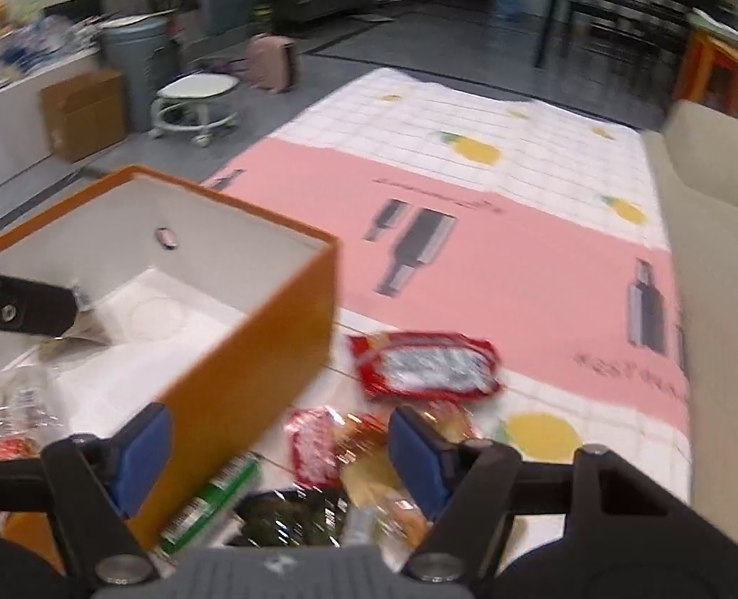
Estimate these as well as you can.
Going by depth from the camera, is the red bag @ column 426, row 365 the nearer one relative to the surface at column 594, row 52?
yes
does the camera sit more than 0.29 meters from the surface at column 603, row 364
yes
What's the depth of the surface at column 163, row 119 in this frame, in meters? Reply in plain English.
Its depth is about 1.65 meters.
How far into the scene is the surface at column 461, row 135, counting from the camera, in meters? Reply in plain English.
Maybe 0.82 meters.
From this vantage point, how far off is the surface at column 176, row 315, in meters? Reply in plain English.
About 0.44 meters from the camera.
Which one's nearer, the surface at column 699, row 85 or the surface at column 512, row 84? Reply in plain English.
Going with the surface at column 699, row 85.
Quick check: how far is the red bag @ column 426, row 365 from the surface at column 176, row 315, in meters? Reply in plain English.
Roughly 0.22 meters in a straight line.
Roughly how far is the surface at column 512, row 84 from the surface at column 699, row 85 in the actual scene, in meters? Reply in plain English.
1.01 meters
